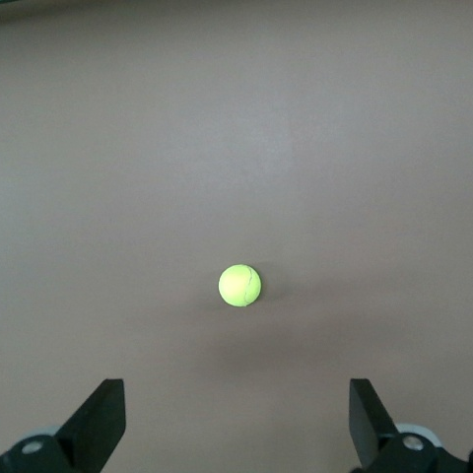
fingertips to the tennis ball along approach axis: 16.3in.
